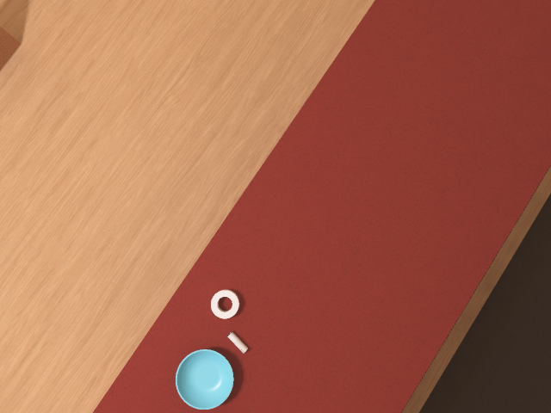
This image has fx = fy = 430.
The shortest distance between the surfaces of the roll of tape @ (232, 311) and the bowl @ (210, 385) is 2.6 in.
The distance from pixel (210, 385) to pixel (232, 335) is 4.4 in.
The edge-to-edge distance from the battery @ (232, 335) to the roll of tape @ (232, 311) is 1.2 in.
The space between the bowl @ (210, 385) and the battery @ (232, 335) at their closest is 1.4 in.
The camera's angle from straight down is 7°.
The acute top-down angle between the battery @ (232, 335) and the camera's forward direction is 46°.
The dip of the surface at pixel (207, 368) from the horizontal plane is 0°.
